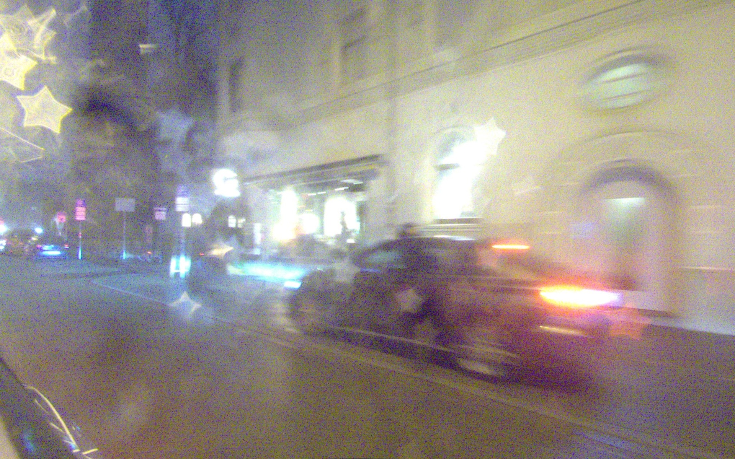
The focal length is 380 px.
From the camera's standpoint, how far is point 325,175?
1061 cm

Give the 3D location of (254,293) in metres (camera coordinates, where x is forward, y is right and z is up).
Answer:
(12.82, -3.59, -2.14)

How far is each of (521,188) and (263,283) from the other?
7789mm

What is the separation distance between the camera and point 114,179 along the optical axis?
1524 inches

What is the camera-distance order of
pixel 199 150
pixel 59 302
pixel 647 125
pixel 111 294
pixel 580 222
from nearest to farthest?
1. pixel 647 125
2. pixel 580 222
3. pixel 59 302
4. pixel 111 294
5. pixel 199 150

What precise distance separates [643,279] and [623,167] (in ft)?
6.06

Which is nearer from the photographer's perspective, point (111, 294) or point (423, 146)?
point (423, 146)

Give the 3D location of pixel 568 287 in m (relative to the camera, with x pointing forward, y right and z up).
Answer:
(3.47, 1.88, -0.52)

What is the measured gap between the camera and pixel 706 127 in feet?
18.5

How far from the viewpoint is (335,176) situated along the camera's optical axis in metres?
10.8

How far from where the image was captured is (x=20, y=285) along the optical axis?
11.3 m

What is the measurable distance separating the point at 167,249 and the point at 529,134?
23.5 m

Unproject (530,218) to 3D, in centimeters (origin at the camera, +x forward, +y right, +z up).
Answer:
(724, 319, 17)

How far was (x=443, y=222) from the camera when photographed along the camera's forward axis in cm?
873

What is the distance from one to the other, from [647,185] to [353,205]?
1387 cm

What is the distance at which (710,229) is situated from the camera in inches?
220

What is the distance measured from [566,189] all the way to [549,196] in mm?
306

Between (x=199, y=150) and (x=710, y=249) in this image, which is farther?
(x=199, y=150)

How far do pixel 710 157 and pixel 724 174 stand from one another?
1.02 ft

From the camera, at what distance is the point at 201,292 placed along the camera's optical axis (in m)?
9.90

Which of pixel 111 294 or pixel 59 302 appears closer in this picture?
pixel 59 302

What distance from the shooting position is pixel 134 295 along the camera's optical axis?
9234mm

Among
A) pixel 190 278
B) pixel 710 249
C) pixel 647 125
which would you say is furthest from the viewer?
pixel 190 278
